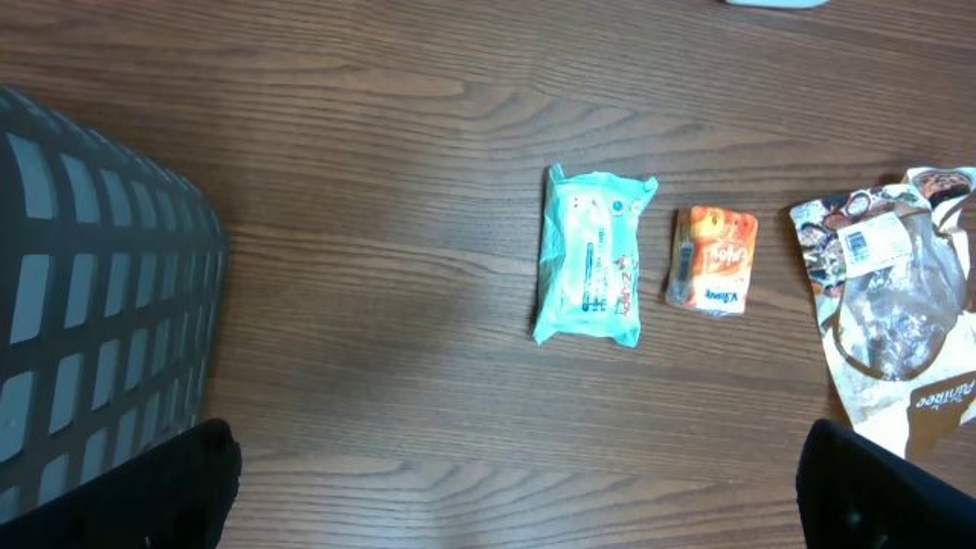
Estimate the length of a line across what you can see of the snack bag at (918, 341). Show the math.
Actual size ≈ 20.2 cm
Endpoints: (881, 186), (941, 437)
Size in pixels = √((941 - 881)² + (437 - 186)²) = 258 px
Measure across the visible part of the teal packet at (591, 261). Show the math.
Actual size ≈ 11.6 cm
Endpoints: (583, 332), (603, 172)
Size in pixels = √((603 - 583)² + (332 - 172)²) = 161 px
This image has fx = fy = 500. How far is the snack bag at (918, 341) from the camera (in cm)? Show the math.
Depth = focal length · actual size / size in pixels = 500 · 20.2 / 258 = 39.1 cm
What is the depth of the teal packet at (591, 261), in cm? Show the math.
Depth = focal length · actual size / size in pixels = 500 · 11.6 / 161 = 36.0 cm
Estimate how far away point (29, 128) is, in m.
0.148
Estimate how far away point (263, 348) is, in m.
0.358
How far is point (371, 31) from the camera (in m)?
0.352
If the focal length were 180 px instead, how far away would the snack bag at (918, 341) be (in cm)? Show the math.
Depth = focal length · actual size / size in pixels = 180 · 20.2 / 258 = 14.1 cm
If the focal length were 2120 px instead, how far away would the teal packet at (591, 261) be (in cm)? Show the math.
Depth = focal length · actual size / size in pixels = 2120 · 11.6 / 161 = 152.7 cm
